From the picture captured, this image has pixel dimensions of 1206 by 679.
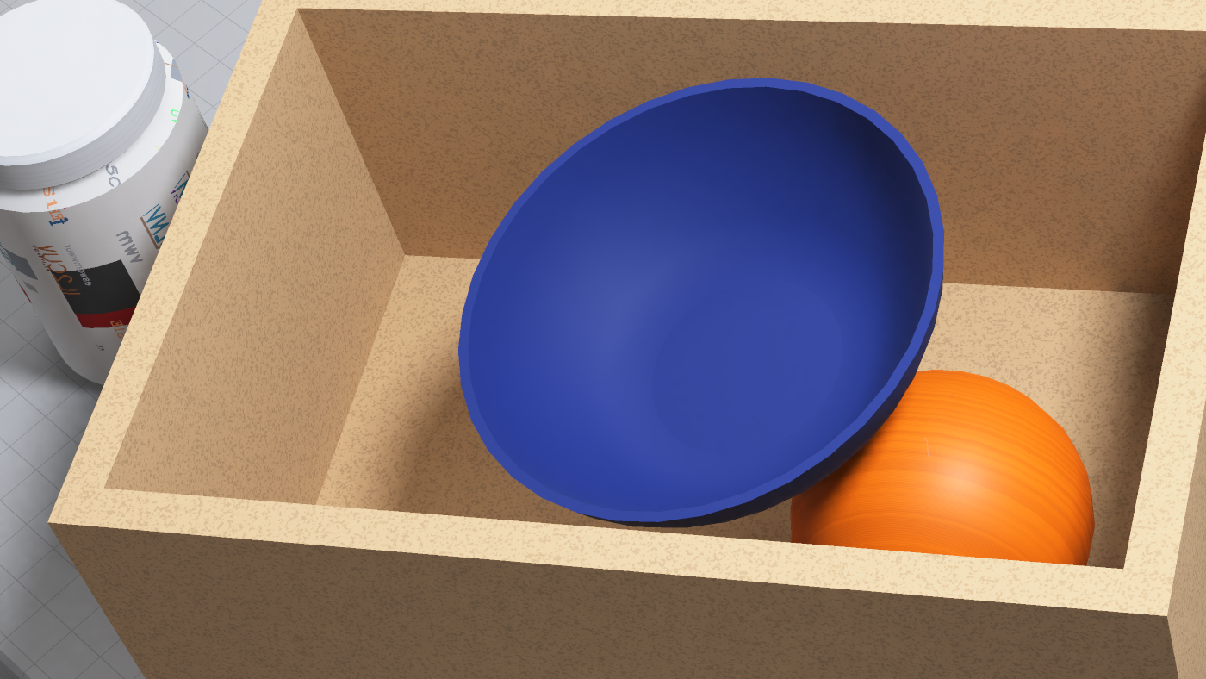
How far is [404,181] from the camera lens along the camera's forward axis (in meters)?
1.05

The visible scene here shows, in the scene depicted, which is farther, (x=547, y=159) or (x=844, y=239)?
(x=547, y=159)

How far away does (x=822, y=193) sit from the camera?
927 millimetres

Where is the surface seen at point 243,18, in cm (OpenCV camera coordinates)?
(-12.7, -11.3, 117.1)

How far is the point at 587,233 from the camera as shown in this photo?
94.2 cm

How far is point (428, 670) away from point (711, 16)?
0.667ft

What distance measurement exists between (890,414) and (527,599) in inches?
4.16

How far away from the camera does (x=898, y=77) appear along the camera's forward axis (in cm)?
94.8

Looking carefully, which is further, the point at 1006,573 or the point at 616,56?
the point at 616,56

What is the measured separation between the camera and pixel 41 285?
103.3 centimetres

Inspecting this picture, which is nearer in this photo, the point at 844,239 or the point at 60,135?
the point at 844,239

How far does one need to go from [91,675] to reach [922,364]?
0.27 m

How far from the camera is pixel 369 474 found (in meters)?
1.03

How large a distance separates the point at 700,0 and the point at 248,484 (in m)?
0.19

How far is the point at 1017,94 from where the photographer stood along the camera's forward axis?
37.06 inches

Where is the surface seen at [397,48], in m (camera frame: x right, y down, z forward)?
(-0.061, -0.087, 0.994)

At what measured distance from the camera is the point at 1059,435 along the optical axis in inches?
35.45
